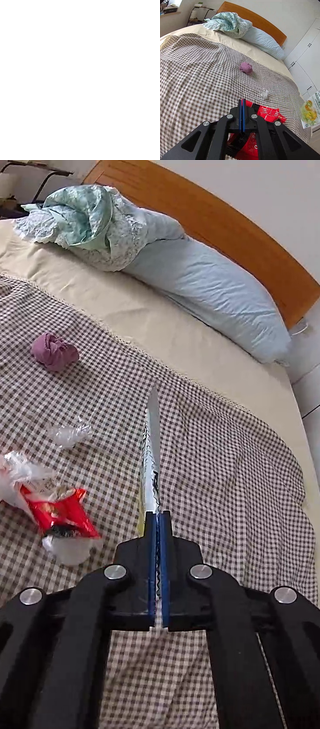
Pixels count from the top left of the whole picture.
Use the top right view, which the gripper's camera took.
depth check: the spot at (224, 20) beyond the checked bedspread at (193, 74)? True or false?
True
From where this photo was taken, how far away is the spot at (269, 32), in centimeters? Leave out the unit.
141.4
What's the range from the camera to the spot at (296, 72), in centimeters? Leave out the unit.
143.4
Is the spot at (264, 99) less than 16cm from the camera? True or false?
False
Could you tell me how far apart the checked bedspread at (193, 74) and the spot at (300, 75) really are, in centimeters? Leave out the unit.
187.7
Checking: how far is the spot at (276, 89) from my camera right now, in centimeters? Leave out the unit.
52.7
